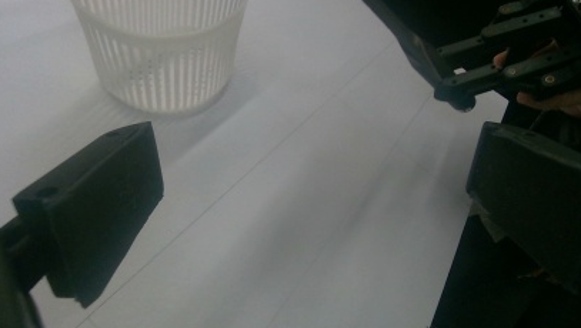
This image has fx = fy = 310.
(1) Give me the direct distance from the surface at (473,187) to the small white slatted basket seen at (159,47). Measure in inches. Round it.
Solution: 8
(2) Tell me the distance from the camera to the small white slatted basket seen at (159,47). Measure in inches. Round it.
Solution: 8
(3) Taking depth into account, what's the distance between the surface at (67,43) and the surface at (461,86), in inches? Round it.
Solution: 13
